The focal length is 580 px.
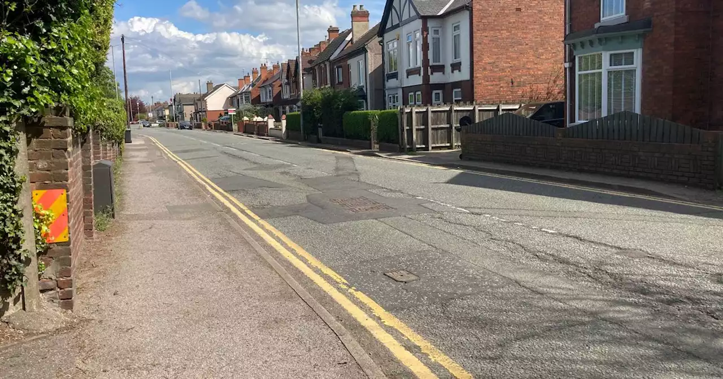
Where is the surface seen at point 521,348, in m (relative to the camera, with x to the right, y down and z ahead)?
(1.26, 1.25, 4.55)

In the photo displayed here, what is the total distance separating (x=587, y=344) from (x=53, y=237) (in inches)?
186

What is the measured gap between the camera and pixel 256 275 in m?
6.82

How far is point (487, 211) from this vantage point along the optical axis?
34.3 ft

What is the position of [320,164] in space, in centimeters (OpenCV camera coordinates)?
(-147, -88, 2081)

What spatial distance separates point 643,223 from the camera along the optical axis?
9102mm

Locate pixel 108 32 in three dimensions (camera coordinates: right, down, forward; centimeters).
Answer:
(-745, -461, 1702)

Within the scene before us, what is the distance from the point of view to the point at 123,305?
5.79 metres

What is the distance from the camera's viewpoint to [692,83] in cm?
1647

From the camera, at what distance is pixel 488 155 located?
1917 cm

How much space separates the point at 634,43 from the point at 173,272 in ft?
51.3

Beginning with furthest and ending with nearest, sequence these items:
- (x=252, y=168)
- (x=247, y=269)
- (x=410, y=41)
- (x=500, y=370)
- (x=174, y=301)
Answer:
(x=410, y=41)
(x=252, y=168)
(x=247, y=269)
(x=174, y=301)
(x=500, y=370)

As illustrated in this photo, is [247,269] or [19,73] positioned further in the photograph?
[247,269]

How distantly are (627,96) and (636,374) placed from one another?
15803 millimetres

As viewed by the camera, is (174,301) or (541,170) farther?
(541,170)

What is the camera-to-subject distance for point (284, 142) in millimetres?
42094

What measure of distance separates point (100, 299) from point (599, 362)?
4741 millimetres

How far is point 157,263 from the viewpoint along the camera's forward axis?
7457mm

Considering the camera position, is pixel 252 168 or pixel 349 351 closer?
pixel 349 351

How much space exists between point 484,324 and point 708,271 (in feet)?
10.1

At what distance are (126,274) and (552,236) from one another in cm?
574

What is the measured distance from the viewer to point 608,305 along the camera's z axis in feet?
17.9

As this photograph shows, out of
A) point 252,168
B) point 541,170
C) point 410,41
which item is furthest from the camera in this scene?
point 410,41
